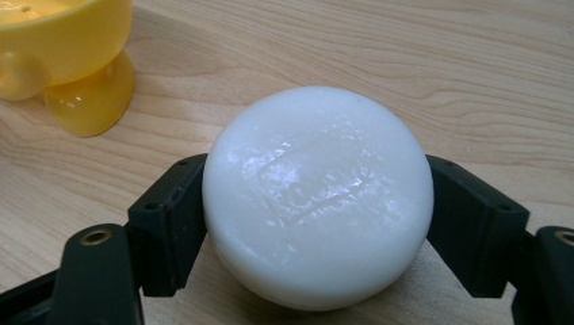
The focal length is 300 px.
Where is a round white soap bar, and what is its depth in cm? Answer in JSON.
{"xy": [317, 179], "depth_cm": 7.1}
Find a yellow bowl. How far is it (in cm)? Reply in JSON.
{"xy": [64, 60], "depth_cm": 9.1}
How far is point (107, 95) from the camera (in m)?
0.122
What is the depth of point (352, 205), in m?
0.068
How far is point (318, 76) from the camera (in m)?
0.144
